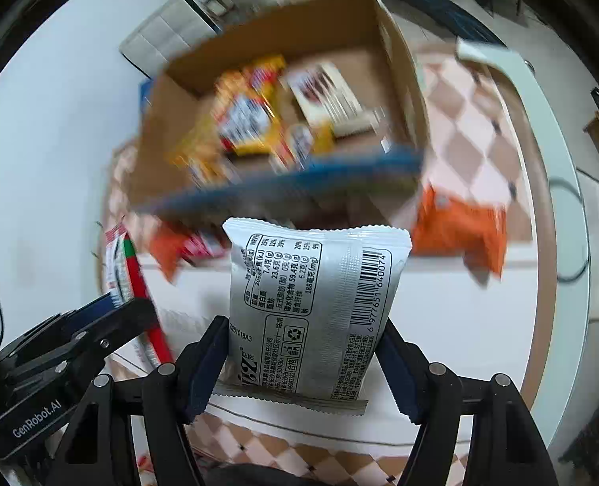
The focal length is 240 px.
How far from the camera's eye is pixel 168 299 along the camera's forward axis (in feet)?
1.17

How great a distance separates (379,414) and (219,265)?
0.925 ft

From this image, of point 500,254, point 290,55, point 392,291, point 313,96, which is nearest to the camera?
point 392,291

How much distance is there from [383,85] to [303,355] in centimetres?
30.9

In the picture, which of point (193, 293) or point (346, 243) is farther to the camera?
point (193, 293)

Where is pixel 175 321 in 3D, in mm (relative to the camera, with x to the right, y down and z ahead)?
(-202, 125, 348)

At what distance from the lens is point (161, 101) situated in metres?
0.29

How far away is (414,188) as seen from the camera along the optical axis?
0.756ft

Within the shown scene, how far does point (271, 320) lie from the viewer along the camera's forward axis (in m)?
0.09

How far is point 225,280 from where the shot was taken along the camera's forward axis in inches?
12.38

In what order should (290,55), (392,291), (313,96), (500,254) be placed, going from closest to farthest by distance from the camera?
1. (392,291)
2. (500,254)
3. (313,96)
4. (290,55)

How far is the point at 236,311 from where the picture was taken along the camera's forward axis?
0.10 meters

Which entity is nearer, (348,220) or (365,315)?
(365,315)

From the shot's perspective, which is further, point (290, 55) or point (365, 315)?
point (290, 55)

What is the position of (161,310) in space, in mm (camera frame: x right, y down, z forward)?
(-238, 113, 363)

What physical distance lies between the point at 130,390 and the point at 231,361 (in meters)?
0.05

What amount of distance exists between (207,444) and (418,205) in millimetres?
499

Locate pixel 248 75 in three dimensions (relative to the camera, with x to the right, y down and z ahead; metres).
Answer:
(-0.076, -0.254, 0.301)

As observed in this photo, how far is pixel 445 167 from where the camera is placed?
22.2 centimetres

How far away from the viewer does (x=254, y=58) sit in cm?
30.9

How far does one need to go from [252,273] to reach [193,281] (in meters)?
0.28

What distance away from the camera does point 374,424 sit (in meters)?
0.22

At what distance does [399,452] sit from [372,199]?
1.035ft
